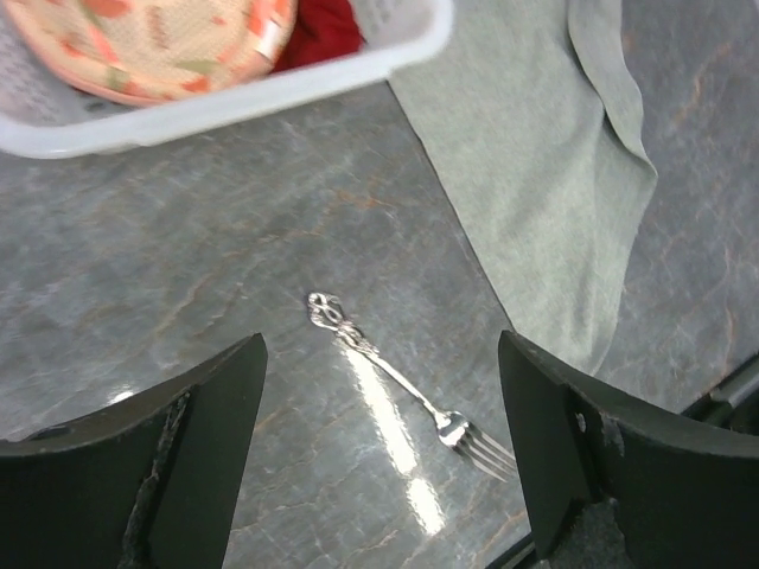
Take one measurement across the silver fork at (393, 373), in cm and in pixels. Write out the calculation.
True size ≈ 21.7 cm
Edges: (308, 297), (508, 476)
Size in pixels = √((508 − 308)² + (476 − 297)²) = 268 px
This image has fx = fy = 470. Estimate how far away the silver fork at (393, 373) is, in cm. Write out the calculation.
Distance = focal length × true size ÷ size in pixels = 470 × 21.7 ÷ 268 = 38.1 cm
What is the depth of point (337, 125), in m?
0.362
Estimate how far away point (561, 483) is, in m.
0.095
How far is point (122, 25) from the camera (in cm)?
26.3
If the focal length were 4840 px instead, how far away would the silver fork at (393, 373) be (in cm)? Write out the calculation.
Distance = focal length × true size ÷ size in pixels = 4840 × 21.7 ÷ 268 = 391.9 cm
